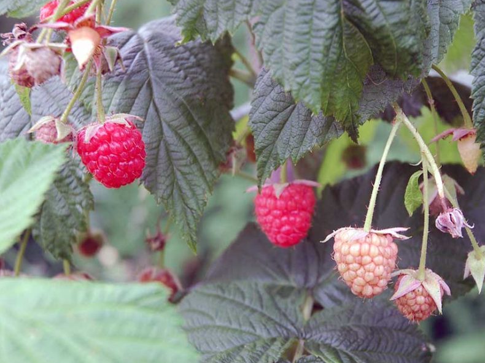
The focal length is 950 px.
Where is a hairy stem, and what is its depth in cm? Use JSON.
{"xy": [378, 177], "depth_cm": 27.6}
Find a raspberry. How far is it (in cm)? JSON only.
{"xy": [366, 258], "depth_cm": 26.9}
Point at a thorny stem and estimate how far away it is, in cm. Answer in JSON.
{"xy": [425, 221], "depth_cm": 27.6}
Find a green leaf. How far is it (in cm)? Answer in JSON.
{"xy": [175, 114], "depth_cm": 30.1}
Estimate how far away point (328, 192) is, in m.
0.35
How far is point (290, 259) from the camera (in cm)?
36.8
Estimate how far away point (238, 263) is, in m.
0.37
